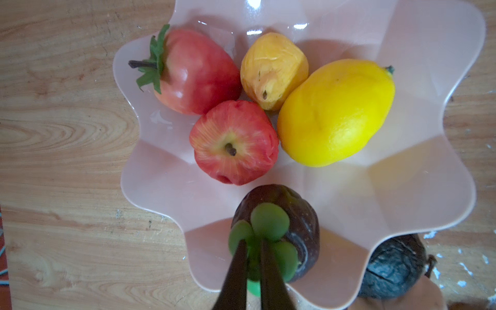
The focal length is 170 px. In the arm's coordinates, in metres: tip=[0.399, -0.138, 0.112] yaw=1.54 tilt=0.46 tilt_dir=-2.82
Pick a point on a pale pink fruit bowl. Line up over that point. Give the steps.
Pale pink fruit bowl: at (429, 81)
Going straight down, the gripper lands at: (265, 195)
Error right in the image ≈ 0.114 m
Error up in the image ≈ 0.093 m
Image right, in the arm's axes = (cos(yaw), sin(yaw)) = (cos(1.54), sin(1.54)) = (0.031, 1.000)
Image up, in the arm's axes = (-sin(yaw), cos(yaw)) = (-1.000, 0.031)
Move = error right × image right + error up × image up = 0.114 × (0.031, 1.000) + 0.093 × (-1.000, 0.031) = (-0.089, 0.117) m
New position = tip + move = (0.399, -0.138) + (-0.089, 0.117) = (0.310, -0.021) m
Length of the move = √((-0.089)² + 0.117²) = 0.147 m
Lined up to begin with (within 0.02 m)? 0.147 ≥ 0.02, so no
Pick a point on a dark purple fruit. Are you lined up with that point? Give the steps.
Dark purple fruit: at (303, 215)
Going straight down, the gripper lands at: (265, 195)
Error right in the image ≈ 0.030 m
Error up in the image ≈ 0.013 m (measured parallel to the ground, though from here the point appears below the landing spot)
Image right, in the arm's axes = (cos(yaw), sin(yaw)) = (cos(1.54), sin(1.54)) = (0.031, 1.000)
Image up, in the arm's axes = (-sin(yaw), cos(yaw)) = (-1.000, 0.031)
Move = error right × image right + error up × image up = 0.030 × (0.031, 1.000) + 0.013 × (-1.000, 0.031) = (-0.012, 0.030) m
New position = tip + move = (0.399, -0.138) + (-0.012, 0.030) = (0.387, -0.108) m
Length of the move = √((-0.012)² + 0.030²) = 0.032 m
Lined up (within 0.02 m)? 0.032 ≥ 0.02, so no
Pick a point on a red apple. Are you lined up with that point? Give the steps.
Red apple: at (233, 141)
Going straight down, the gripper lands at: (265, 195)
Error right in the image ≈ -0.016 m
Error up in the image ≈ 0.056 m
Image right, in the arm's axes = (cos(yaw), sin(yaw)) = (cos(1.54), sin(1.54)) = (0.031, 1.000)
Image up, in the arm's axes = (-sin(yaw), cos(yaw)) = (-1.000, 0.031)
Move = error right × image right + error up × image up = -0.016 × (0.031, 1.000) + 0.056 × (-1.000, 0.031) = (-0.056, -0.014) m
New position = tip + move = (0.399, -0.138) + (-0.056, -0.014) = (0.343, -0.152) m
Length of the move = √((-0.056)² + (-0.014)²) = 0.058 m
Lined up (within 0.02 m)? 0.058 ≥ 0.02, so no
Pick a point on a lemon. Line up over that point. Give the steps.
Lemon: at (335, 115)
Going straight down, the gripper lands at: (265, 195)
Error right in the image ≈ 0.049 m
Error up in the image ≈ 0.071 m
Image right, in the arm's axes = (cos(yaw), sin(yaw)) = (cos(1.54), sin(1.54)) = (0.031, 1.000)
Image up, in the arm's axes = (-sin(yaw), cos(yaw)) = (-1.000, 0.031)
Move = error right × image right + error up × image up = 0.049 × (0.031, 1.000) + 0.071 × (-1.000, 0.031) = (-0.069, 0.051) m
New position = tip + move = (0.399, -0.138) + (-0.069, 0.051) = (0.330, -0.087) m
Length of the move = √((-0.069)² + 0.051²) = 0.086 m
Lined up to begin with (within 0.02 m)? 0.086 ≥ 0.02, so no
